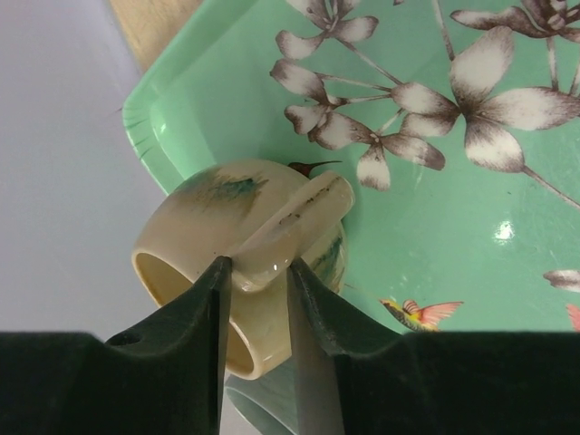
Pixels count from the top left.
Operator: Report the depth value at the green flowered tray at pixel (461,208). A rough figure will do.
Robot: From where the picture was taken, the green flowered tray at pixel (461,208) is about 17 cm away.
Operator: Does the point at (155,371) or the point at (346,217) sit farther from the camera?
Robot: Of the point at (155,371) and the point at (346,217), the one sitting further away is the point at (346,217).
